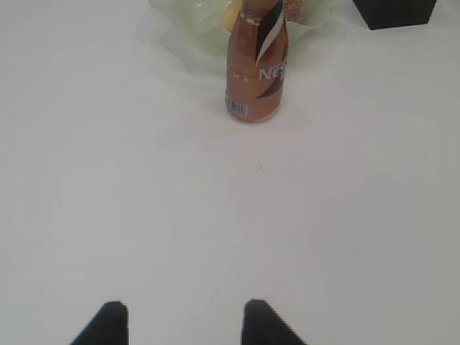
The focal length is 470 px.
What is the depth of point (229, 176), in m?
0.44
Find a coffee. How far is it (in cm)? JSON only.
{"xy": [256, 72], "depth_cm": 43.4}
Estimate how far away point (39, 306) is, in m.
0.37
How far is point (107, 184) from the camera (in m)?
0.45
